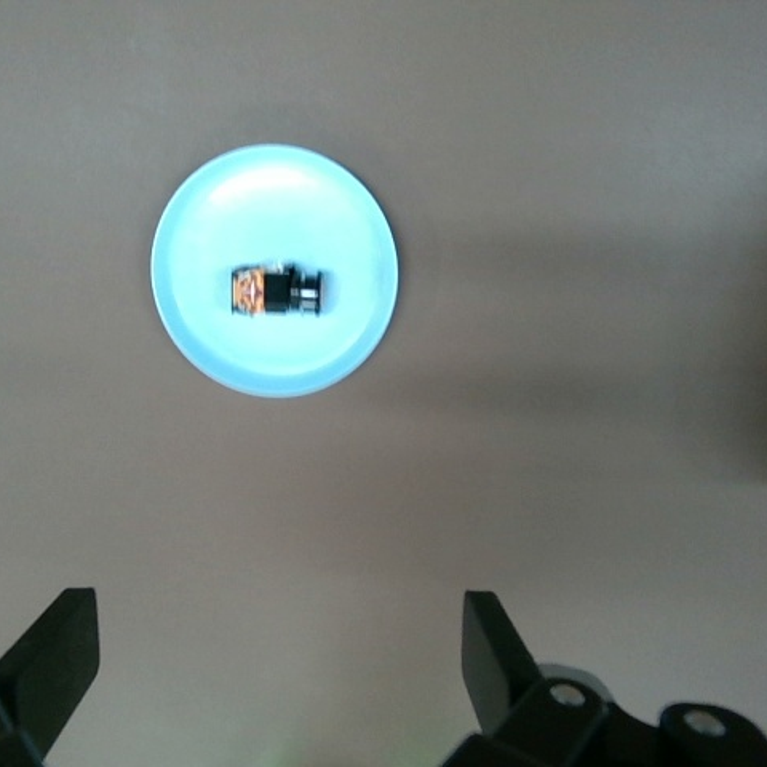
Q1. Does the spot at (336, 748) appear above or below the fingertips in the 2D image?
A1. Below.

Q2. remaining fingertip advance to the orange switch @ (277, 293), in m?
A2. 0.300 metres.

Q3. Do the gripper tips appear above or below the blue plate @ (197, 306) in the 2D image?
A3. Below.

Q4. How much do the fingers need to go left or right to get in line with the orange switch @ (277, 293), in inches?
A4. Left: 0.8 inches.

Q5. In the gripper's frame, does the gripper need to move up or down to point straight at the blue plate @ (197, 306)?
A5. Up.

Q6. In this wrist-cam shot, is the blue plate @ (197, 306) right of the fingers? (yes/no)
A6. No.

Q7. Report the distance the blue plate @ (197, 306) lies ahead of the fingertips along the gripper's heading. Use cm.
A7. 32.8 centimetres.

